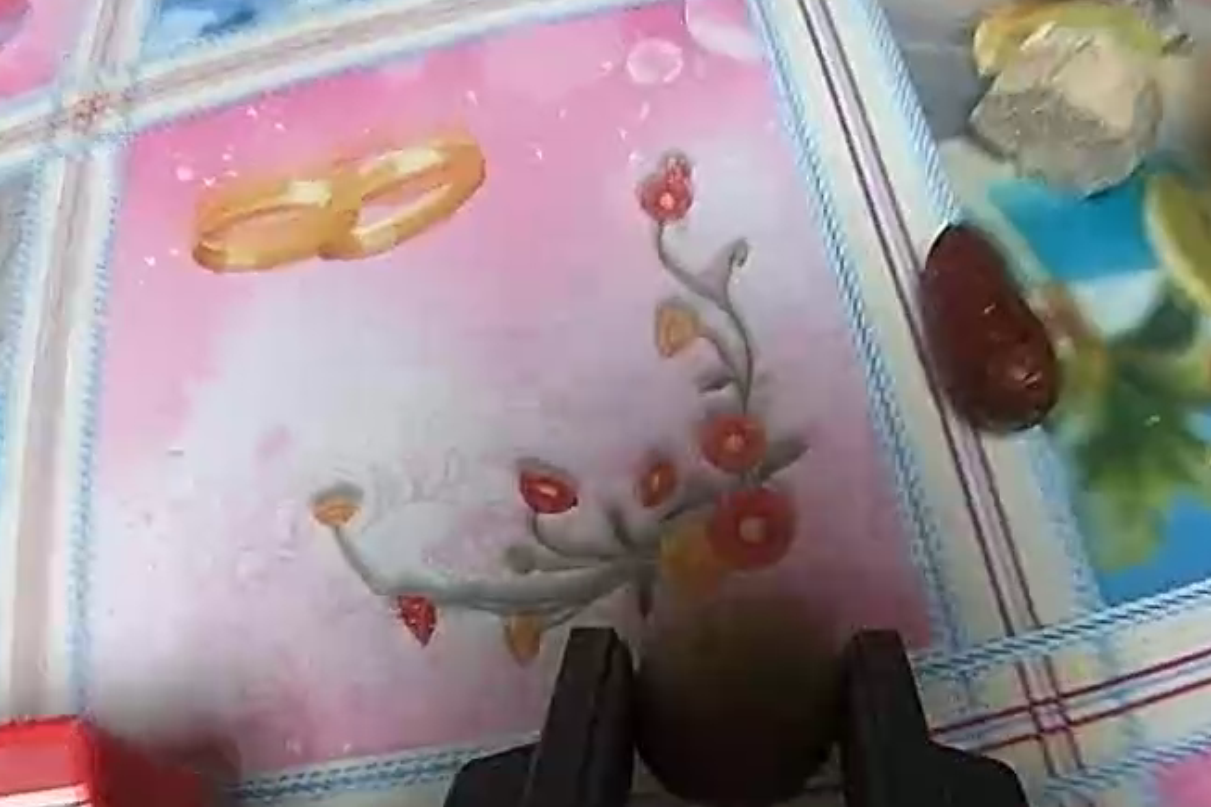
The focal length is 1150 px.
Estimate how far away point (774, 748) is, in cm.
12.2
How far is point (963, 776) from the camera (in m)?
0.10
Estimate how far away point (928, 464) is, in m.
0.16
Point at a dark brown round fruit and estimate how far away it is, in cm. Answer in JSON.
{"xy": [740, 691], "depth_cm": 12.3}
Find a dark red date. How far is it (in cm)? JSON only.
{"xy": [991, 329], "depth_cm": 16.0}
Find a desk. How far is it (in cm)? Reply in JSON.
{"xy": [453, 412], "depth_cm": 16.8}
